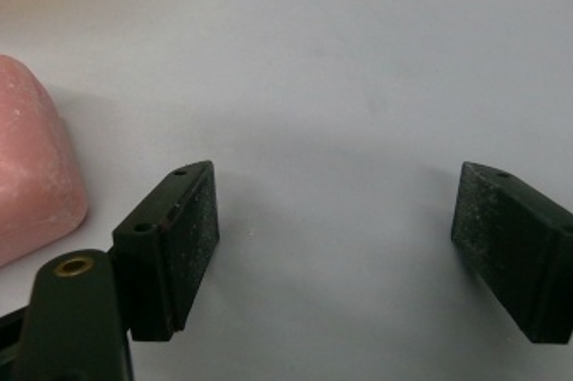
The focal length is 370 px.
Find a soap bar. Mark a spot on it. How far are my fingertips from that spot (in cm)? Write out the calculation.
Where the fingertips would meet: pixel (334, 196), depth ≈ 11.2 cm
Soap bar: pixel (12, 191), depth ≈ 8.3 cm
Ahead = object depth - fingertip depth = 8.3 - 11.2 = -2.9 cm
Right of the fingertips ≈ -7.5 cm
Down from the fingertips ≈ -0.3 cm
Distance = √(ahead² + right² + down²) = √((-2.9)² + (-7.5)² + (-0.3)²) = 8.0 cm
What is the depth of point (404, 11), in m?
0.15
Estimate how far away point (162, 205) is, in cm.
6.9
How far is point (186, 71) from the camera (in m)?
0.13
